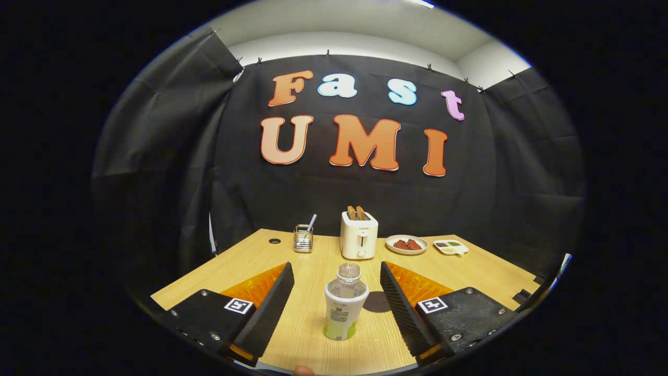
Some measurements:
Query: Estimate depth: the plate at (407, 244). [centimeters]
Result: 66.4 centimeters, roughly.
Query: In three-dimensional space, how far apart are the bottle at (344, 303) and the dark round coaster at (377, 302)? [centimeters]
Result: Approximately 21.6 centimeters.
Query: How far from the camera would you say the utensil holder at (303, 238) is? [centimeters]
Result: I'd estimate 61.0 centimeters.
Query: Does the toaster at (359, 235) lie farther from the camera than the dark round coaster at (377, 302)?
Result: yes
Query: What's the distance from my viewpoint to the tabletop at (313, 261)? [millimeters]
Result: Roughly 517 millimeters.
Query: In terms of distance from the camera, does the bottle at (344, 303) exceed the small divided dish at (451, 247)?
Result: no
